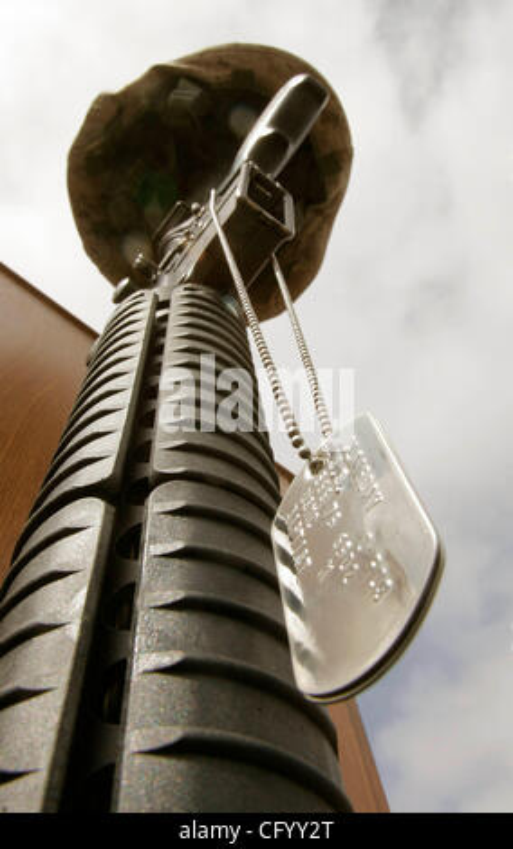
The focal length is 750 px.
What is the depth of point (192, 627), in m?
0.109
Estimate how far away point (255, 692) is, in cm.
10.6
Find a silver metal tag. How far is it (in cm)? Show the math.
Position in the image: (353, 562)
Edge pixels: (342, 696), (367, 414)
Size in pixels = √((367 - 342)² + (696 - 414)²) = 283 px
True size ≈ 4.0 cm
Distance = focal length · true size / size in pixels = 750 · 4.0 / 283 = 10.6 cm
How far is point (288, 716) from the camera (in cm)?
10.7
